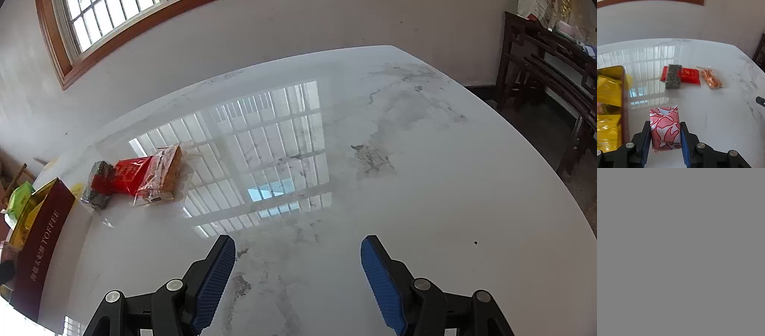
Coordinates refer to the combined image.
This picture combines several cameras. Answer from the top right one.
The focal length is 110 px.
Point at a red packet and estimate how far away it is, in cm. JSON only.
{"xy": [690, 76], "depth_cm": 28.8}
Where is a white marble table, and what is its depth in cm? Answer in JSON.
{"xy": [726, 126], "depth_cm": 20.9}
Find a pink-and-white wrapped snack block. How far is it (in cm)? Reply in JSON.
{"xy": [665, 128], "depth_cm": 10.5}
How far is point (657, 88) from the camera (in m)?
0.27
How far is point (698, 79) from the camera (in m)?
0.29
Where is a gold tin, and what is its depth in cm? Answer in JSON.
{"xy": [621, 99], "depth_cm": 17.8}
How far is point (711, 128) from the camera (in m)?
0.21
